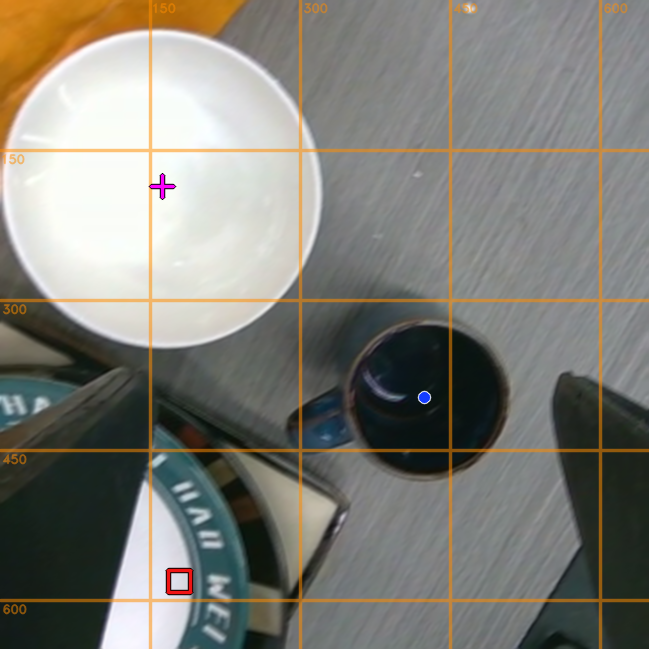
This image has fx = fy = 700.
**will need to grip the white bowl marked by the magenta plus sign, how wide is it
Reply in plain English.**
Around 11.8 cm, I'd say.

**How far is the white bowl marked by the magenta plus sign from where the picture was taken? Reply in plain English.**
Estimated at 30.7 cm.

